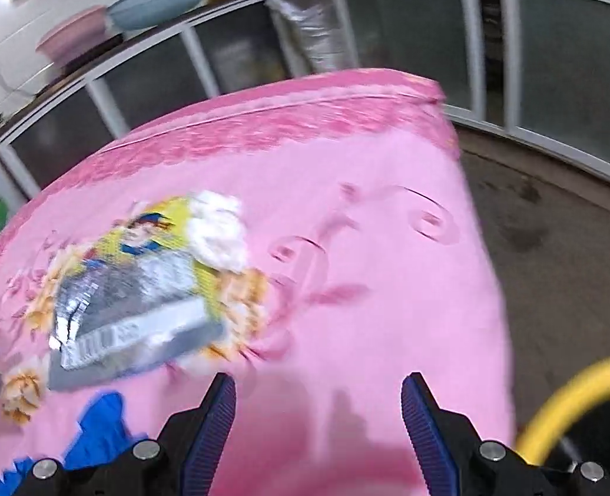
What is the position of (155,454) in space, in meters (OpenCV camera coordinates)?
(-0.036, 0.047, 0.069)

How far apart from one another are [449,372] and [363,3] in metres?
1.426

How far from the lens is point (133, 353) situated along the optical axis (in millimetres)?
246

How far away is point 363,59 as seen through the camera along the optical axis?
1379 millimetres

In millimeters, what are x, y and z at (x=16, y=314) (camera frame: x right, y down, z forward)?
(-377, 73, 354)

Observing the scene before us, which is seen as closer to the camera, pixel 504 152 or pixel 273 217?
pixel 273 217

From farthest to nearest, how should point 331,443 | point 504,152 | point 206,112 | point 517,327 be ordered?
point 504,152
point 517,327
point 206,112
point 331,443

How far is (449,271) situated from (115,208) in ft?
1.385

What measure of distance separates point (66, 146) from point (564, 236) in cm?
183.6

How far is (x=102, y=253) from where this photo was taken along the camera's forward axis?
30.8 centimetres

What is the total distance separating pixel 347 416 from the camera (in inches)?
7.26

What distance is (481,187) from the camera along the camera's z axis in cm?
109.9

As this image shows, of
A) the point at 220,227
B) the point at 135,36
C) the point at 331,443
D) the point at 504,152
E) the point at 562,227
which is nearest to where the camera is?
the point at 331,443

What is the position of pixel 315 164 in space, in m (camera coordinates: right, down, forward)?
(0.011, -0.088, 0.377)

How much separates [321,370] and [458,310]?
0.098 meters

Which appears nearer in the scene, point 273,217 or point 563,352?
point 273,217

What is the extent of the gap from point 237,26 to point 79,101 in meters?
0.800

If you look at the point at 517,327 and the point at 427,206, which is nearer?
the point at 427,206

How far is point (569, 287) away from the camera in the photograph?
0.749m

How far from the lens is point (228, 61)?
1556mm

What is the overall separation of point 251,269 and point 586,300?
0.865 m

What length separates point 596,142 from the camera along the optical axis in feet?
2.598

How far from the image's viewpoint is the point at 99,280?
28.7 cm
